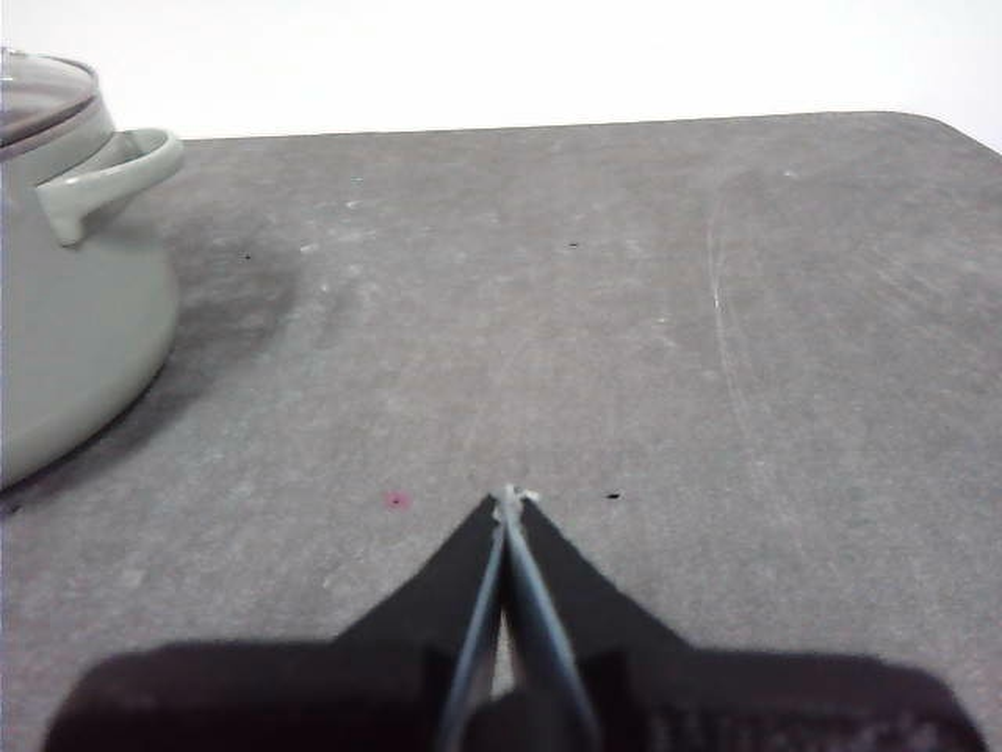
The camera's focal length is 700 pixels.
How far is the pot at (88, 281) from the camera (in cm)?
30.1
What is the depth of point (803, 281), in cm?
43.1
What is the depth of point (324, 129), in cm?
71.3
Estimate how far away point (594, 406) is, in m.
0.338
